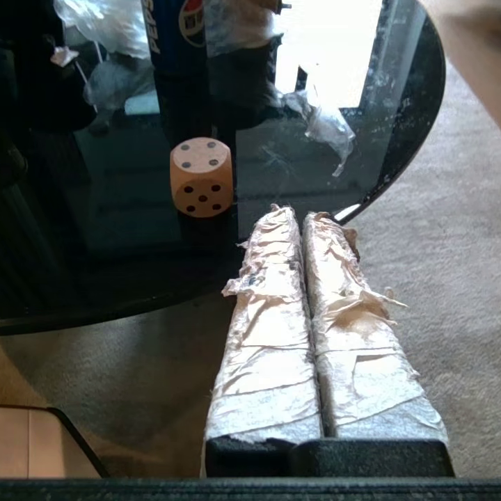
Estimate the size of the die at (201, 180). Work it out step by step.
Physical size ≈ 6.6 cm
Endpoints: (198, 138), (204, 217)
Apparent size = √((204 − 198)² + (217 − 138)²) = 79 px
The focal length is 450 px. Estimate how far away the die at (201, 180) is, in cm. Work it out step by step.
Depth = focal length × physical size / apparent size = 450 × 6.6 / 79 = 37.6 cm
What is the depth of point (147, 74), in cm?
52.7
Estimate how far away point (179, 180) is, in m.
0.353
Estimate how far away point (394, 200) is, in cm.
101.9
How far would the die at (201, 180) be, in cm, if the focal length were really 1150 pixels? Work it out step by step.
Depth = focal length × physical size / apparent size = 1150 × 6.6 / 79 = 96.1 cm
